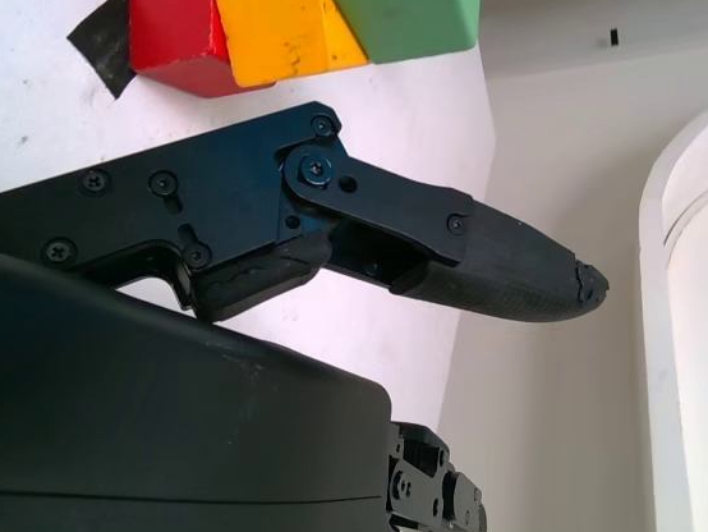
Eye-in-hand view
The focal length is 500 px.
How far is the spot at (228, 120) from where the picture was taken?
287 mm from the camera.

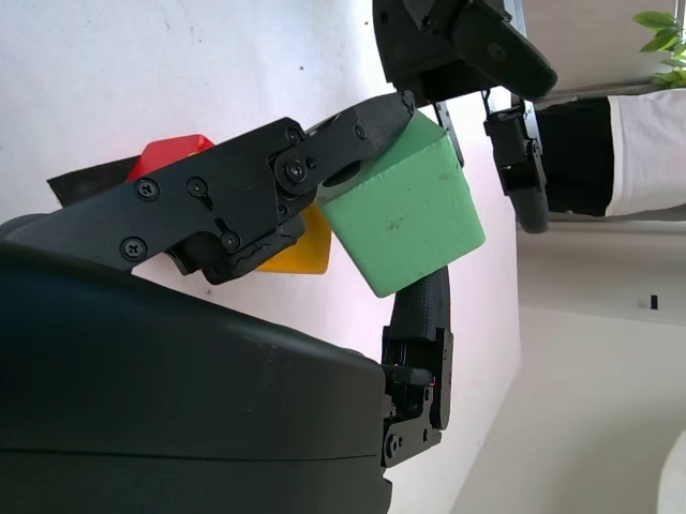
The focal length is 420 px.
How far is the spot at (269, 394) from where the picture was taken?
68 mm from the camera.

